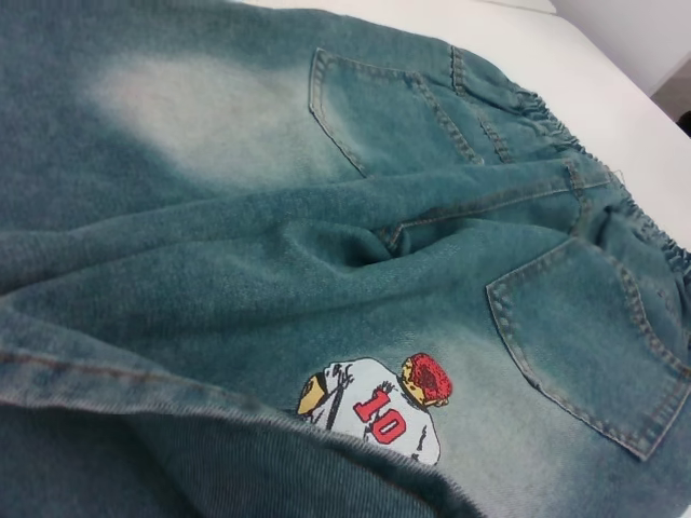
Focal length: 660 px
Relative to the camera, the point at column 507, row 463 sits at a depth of 0.28 m.
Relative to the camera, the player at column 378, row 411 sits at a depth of 0.26 m.
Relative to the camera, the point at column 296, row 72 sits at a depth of 0.39 m.
